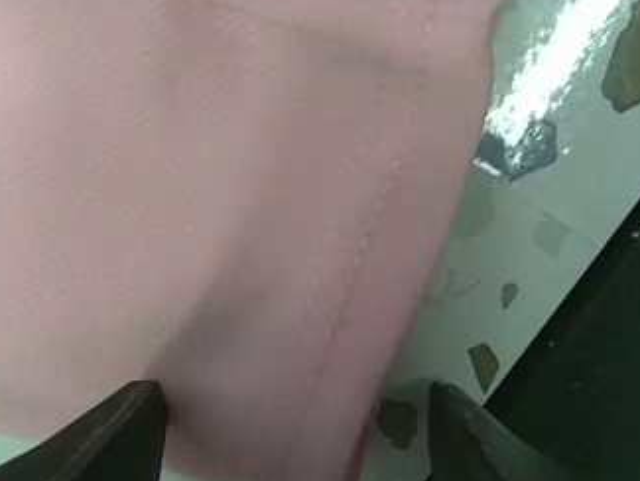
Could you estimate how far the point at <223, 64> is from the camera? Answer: 13.8 cm
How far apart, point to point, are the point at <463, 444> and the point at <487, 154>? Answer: 5.3 cm
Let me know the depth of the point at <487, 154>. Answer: 13.8 cm
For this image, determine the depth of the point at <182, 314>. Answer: 14.8 cm
